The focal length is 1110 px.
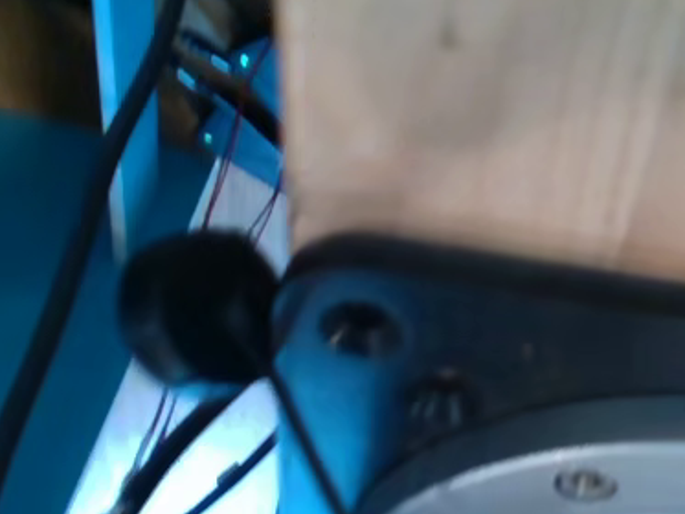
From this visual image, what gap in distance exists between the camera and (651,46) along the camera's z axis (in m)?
0.121

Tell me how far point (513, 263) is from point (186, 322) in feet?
0.154

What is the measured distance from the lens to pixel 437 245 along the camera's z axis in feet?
0.487

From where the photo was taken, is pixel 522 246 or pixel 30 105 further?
pixel 30 105

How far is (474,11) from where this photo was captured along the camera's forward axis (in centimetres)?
12.2

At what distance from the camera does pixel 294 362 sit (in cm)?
16.4

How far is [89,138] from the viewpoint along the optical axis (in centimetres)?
124.4

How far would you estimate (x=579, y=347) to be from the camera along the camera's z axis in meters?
0.150

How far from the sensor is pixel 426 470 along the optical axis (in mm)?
159

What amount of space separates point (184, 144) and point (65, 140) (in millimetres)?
128

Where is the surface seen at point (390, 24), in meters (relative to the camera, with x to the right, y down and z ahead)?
(0.005, -0.026, 0.126)

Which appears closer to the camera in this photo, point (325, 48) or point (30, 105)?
point (325, 48)

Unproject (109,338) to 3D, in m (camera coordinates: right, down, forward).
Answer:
(-0.218, 0.077, 1.068)

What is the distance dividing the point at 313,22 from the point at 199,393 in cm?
6.3

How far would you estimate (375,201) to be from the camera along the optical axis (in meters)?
0.145

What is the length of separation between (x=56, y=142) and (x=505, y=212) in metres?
1.142

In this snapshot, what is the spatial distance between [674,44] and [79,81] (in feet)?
3.544

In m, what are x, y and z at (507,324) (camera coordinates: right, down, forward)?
(0.022, 0.009, 0.150)

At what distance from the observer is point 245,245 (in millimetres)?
168

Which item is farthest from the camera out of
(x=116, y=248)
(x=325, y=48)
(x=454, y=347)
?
(x=116, y=248)

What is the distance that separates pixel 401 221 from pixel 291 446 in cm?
4.7

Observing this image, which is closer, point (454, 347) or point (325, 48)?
point (325, 48)

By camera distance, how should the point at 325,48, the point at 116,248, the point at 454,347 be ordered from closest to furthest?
the point at 325,48
the point at 454,347
the point at 116,248
